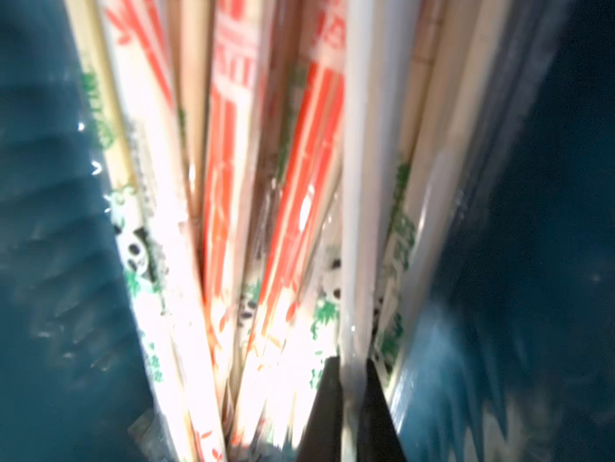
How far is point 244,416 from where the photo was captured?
0.123 metres

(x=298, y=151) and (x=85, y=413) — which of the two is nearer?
(x=298, y=151)

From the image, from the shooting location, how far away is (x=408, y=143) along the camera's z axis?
6.8 centimetres

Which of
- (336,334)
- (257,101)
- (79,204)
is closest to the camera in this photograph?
(257,101)

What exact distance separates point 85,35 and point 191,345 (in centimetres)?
8.1

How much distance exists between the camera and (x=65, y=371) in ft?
0.431

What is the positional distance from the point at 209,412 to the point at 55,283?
0.236ft

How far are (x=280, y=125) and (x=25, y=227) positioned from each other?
0.094 meters

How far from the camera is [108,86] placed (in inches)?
2.69

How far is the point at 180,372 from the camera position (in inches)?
4.25

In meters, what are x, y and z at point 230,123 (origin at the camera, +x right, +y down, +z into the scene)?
(-0.017, -0.022, 0.065)

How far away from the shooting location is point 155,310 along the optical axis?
0.094m

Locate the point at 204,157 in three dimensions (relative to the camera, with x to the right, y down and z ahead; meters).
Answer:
(-0.025, -0.017, 0.073)

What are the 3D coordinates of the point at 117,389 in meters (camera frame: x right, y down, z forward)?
(-0.089, 0.070, 0.152)

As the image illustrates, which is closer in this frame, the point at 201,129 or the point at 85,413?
the point at 201,129

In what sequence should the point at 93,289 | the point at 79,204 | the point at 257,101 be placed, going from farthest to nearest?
the point at 93,289, the point at 79,204, the point at 257,101

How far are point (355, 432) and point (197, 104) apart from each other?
0.280 feet

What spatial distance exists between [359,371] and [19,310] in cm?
11.6

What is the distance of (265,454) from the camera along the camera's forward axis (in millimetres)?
136

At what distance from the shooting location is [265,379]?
0.109 metres

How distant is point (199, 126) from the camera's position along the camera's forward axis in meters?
0.069

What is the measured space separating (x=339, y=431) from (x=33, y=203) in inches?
4.41

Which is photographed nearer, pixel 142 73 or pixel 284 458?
pixel 142 73
